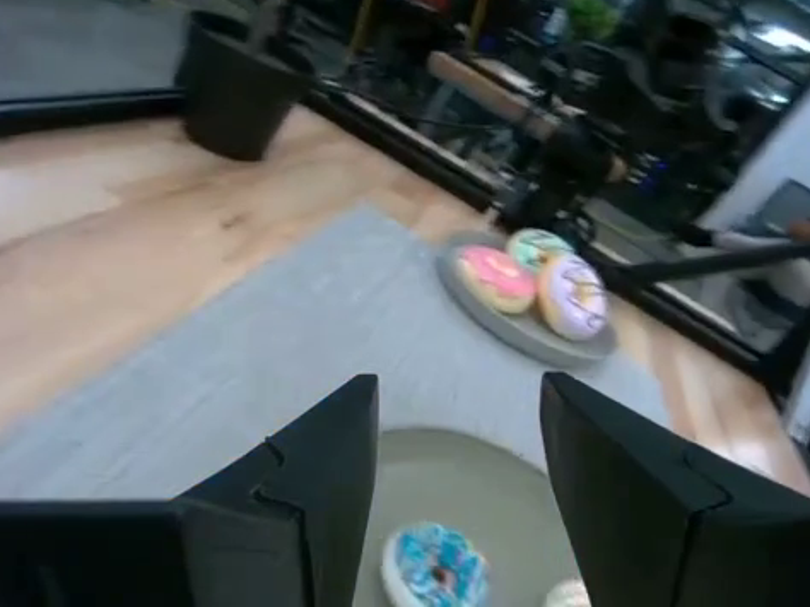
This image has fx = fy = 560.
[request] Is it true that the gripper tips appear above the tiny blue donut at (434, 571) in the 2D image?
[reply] yes
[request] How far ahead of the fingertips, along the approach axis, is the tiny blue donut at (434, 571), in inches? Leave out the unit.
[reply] 3.6
